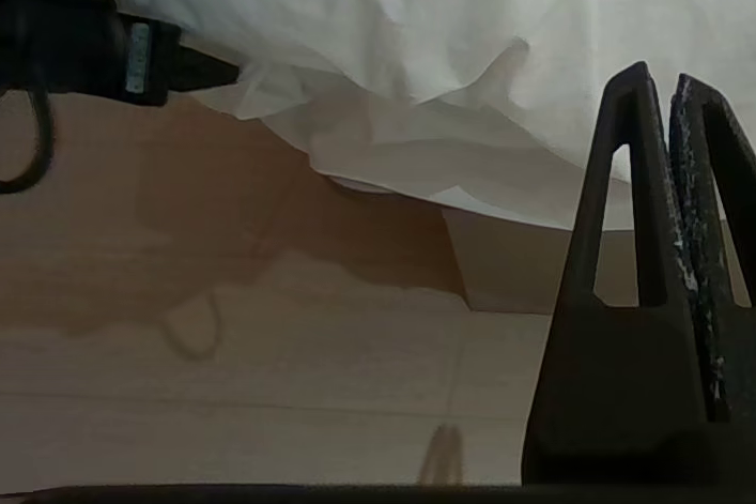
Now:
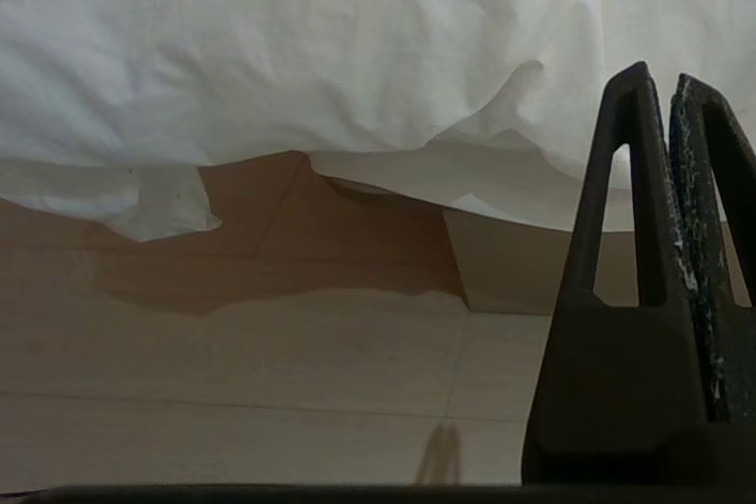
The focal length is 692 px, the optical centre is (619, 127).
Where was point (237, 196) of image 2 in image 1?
[238, 195]
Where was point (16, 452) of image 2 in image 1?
[15, 449]
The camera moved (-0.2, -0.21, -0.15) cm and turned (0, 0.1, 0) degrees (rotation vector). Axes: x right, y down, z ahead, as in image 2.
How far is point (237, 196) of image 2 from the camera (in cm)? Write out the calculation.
Match in image 1: (238, 195)
Lens distortion: small
Without the rotation = (238, 195) rotated by (0, -0.1, 0) degrees = (236, 195)
Disparity in x = 236 - 237 = -1 px, too small to triangulate
Depth by eye: about 94.7 cm
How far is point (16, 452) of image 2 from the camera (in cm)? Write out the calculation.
Match in image 1: (15, 449)
Lens distortion: small
Without the rotation = (15, 449) rotated by (0, -0.1, 0) degrees = (13, 449)
Disparity in x = 13 - 16 = -3 px, too small to triangulate
Depth by eye: about 71.1 cm
